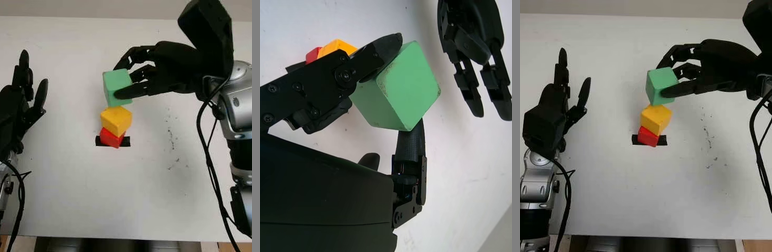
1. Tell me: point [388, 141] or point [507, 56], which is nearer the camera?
point [388, 141]
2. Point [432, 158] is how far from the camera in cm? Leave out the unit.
42.9
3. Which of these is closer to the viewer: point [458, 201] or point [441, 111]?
point [441, 111]
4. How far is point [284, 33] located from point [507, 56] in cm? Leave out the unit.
56.7
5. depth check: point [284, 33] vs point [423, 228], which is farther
point [423, 228]
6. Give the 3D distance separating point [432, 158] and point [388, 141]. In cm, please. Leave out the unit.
12.6
